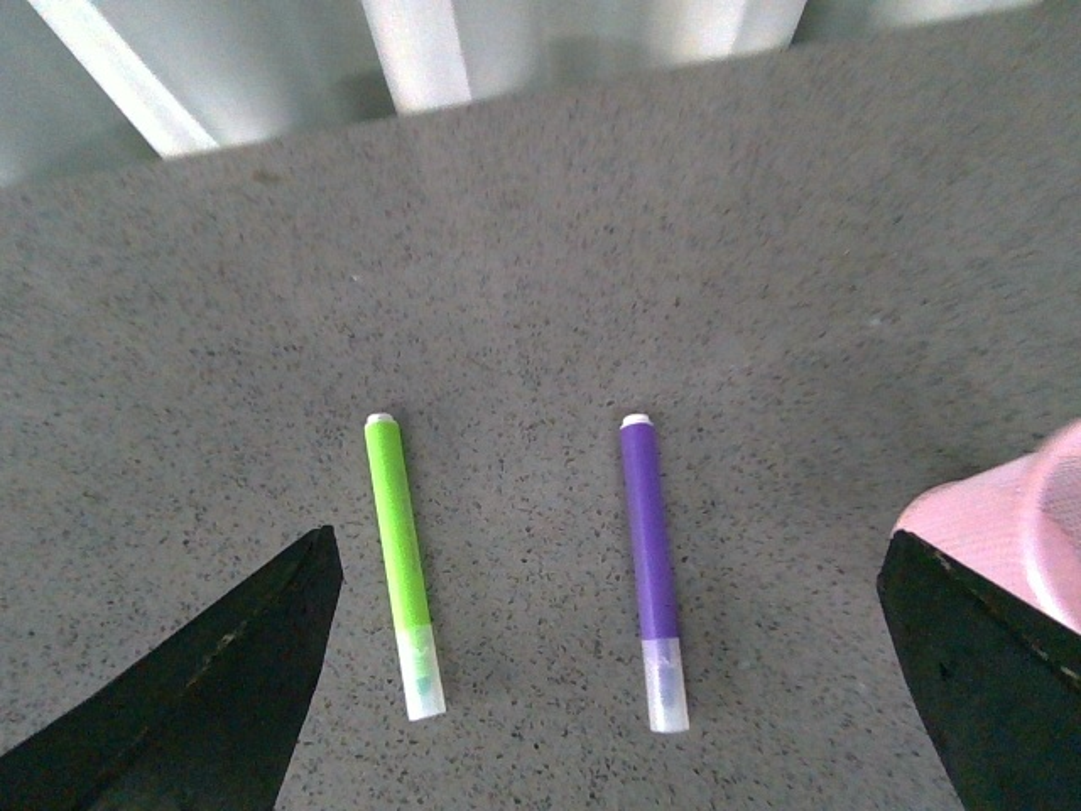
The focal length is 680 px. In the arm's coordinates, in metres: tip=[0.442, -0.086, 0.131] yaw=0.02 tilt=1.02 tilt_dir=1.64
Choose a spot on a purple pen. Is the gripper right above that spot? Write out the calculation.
Purple pen: at (666, 693)
Spot straight below the gripper: (586, 699)
Offset right in the image ≈ 0.033 m
Offset up in the image ≈ 0.002 m
Image right, in the arm's axes = (cos(yaw), sin(yaw)) = (cos(0.02), sin(0.02)) = (1.000, 0.020)
Image up, in the arm's axes = (-sin(yaw), cos(yaw)) = (-0.020, 1.000)
Move = offset right × image right + offset up × image up = 0.033 × (1.000, 0.020) + 0.002 × (-0.020, 1.000) = (0.033, 0.003) m
New position = tip + move = (0.442, -0.086) + (0.033, 0.003) = (0.475, -0.083) m
Distance to move = √(0.033² + 0.003²) = 0.033 m
Lined up (within 0.02 m)? 0.033 ≥ 0.02, so no
